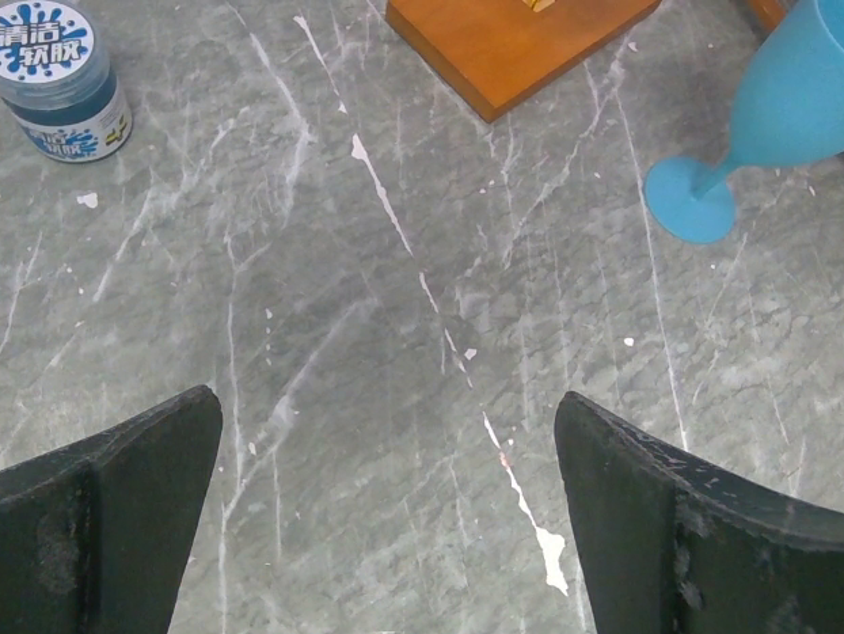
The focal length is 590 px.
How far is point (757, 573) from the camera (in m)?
0.063
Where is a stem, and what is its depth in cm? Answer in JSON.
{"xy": [729, 166], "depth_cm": 39.2}
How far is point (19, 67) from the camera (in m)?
0.310
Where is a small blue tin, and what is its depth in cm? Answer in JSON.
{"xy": [41, 53], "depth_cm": 31.5}
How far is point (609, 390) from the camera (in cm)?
38.2
